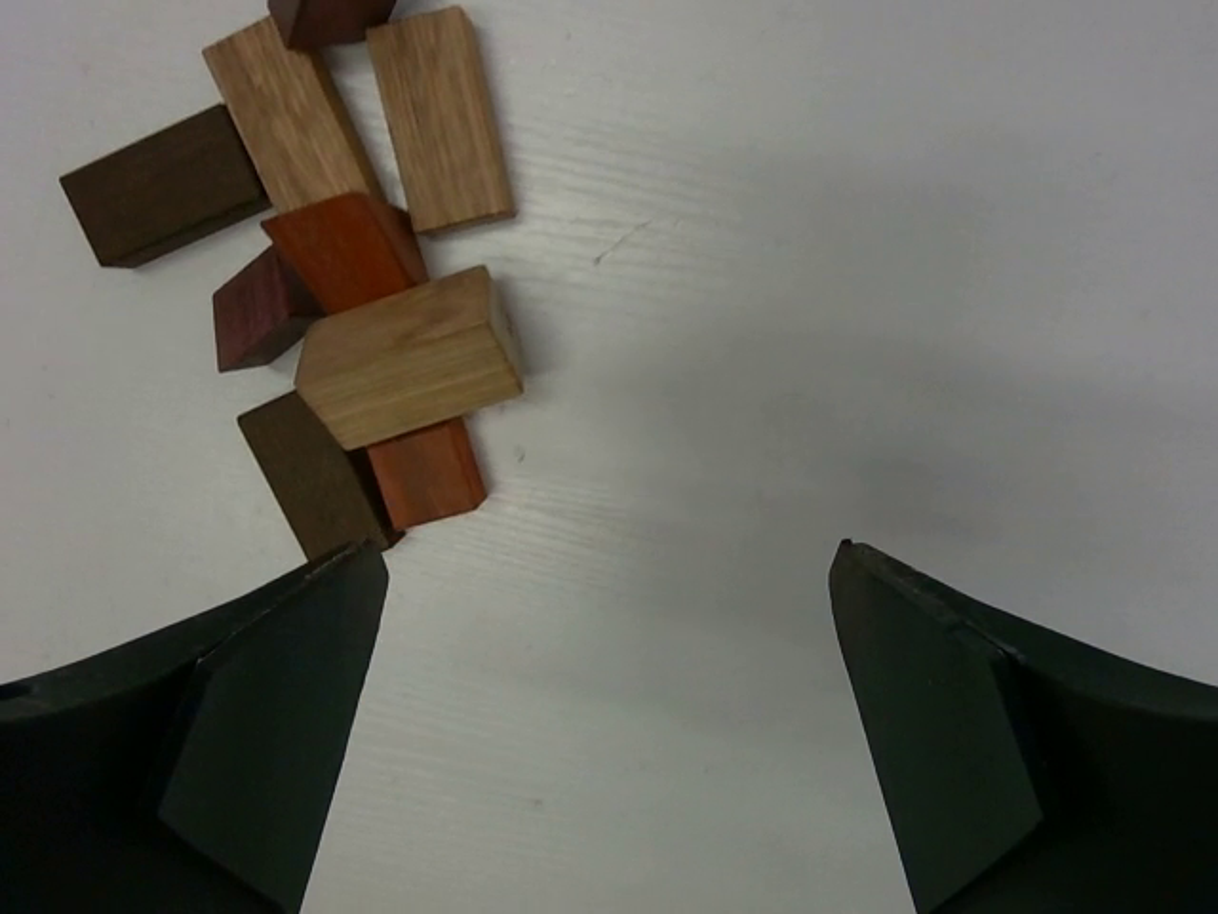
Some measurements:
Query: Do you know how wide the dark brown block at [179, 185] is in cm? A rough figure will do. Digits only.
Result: 3
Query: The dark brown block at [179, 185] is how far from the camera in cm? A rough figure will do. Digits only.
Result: 23
